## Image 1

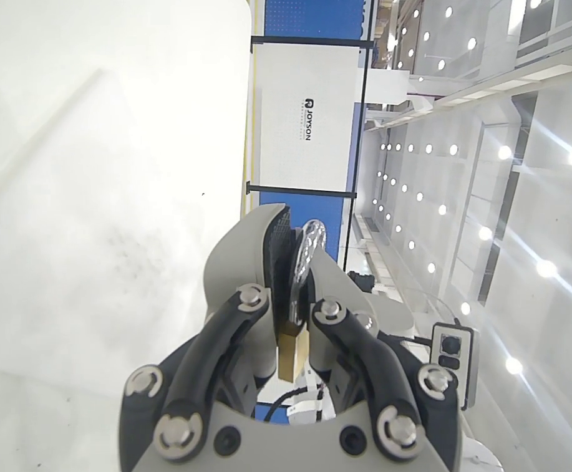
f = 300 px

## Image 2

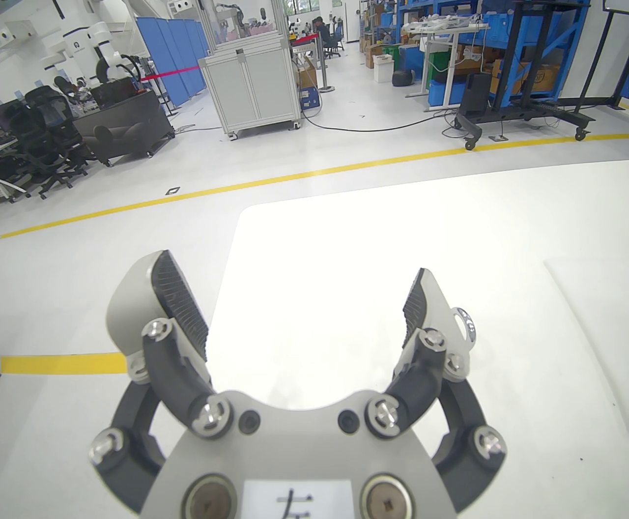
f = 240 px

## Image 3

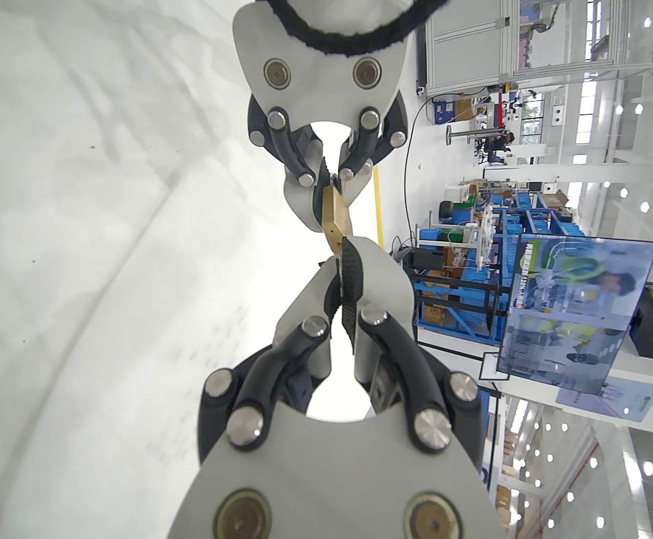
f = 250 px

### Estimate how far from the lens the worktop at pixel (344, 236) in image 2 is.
0.39 m

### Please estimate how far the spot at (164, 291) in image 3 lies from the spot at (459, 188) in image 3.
4.79 m

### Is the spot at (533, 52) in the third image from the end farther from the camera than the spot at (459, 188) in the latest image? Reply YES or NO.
YES

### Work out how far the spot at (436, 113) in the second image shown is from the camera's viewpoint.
2.43 m

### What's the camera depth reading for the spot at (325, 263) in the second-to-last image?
0.35 m

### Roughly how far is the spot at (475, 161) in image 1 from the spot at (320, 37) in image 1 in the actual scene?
7.56 m

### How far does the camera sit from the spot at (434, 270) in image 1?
9.36 m

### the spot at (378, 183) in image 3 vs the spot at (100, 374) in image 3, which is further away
The spot at (378, 183) in image 3

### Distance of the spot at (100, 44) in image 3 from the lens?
0.13 m

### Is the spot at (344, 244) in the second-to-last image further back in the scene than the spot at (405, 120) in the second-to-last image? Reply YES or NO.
NO

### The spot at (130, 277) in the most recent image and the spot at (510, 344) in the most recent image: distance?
2.76 m

